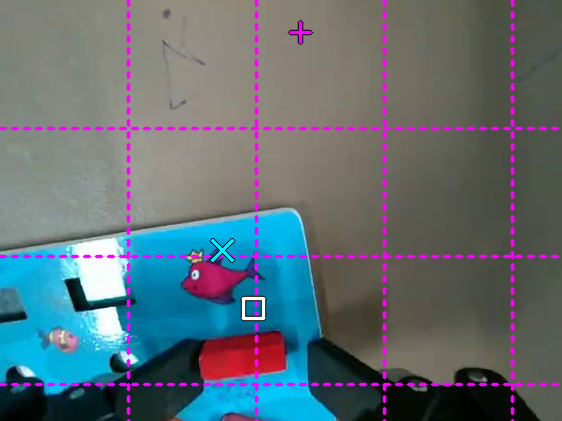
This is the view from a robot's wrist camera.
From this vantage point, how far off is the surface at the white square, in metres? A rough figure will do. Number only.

0.14

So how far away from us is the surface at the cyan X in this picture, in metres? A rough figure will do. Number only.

0.13

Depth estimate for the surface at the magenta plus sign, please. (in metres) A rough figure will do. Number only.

0.12

